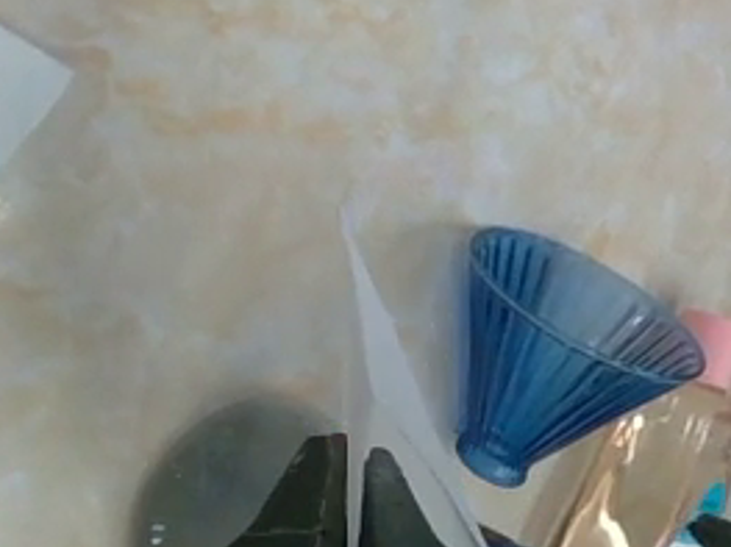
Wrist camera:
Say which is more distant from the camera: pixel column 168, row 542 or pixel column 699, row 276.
Pixel column 699, row 276.
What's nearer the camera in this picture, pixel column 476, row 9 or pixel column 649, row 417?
Pixel column 476, row 9.
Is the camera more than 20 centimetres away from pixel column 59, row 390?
Yes.
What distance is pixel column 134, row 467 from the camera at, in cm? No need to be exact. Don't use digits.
Thirty-four centimetres.
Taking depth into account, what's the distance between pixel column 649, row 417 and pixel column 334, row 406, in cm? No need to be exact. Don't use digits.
Seventeen centimetres.
